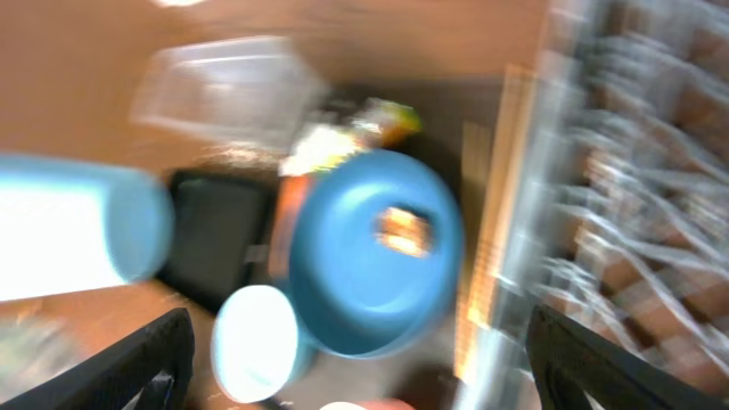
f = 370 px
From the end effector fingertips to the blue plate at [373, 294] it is 30 cm.
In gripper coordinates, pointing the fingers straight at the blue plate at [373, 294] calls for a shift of 1 cm right and 18 cm down.
